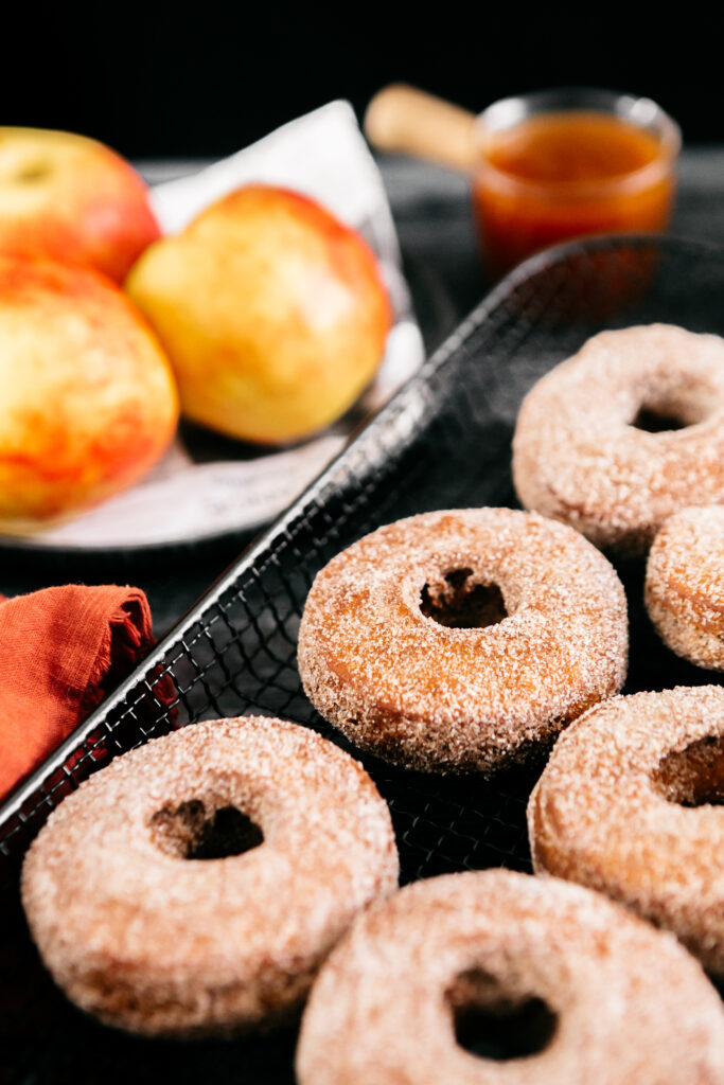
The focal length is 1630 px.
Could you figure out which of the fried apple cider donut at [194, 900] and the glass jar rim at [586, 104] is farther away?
glass jar rim
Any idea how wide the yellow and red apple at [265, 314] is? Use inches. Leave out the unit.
3.0
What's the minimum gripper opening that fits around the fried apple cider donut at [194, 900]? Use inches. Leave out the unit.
3.3
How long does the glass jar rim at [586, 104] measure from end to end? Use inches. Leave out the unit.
2.9
